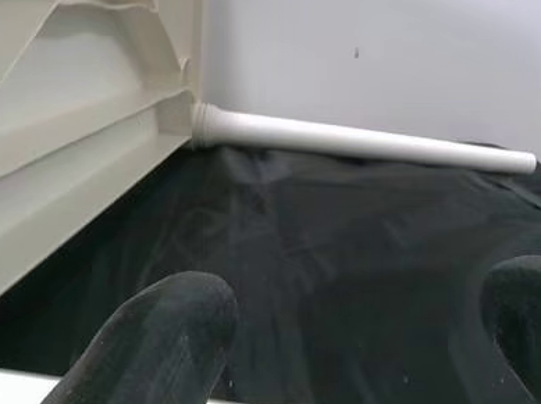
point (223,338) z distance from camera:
0.094 m
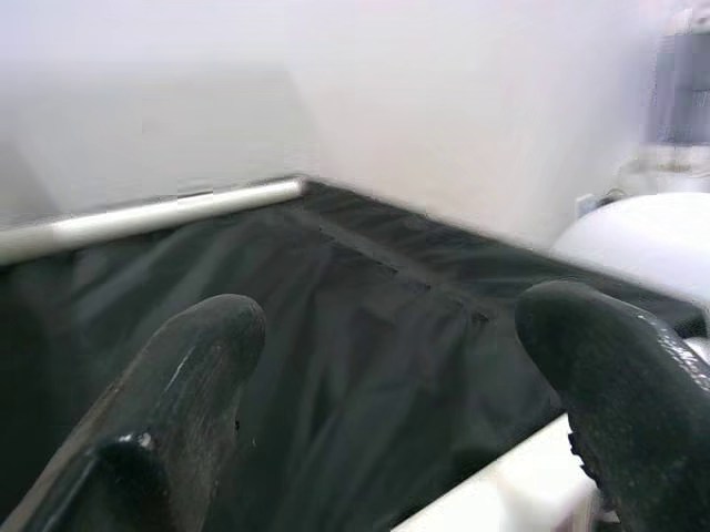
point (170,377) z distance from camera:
0.066 m
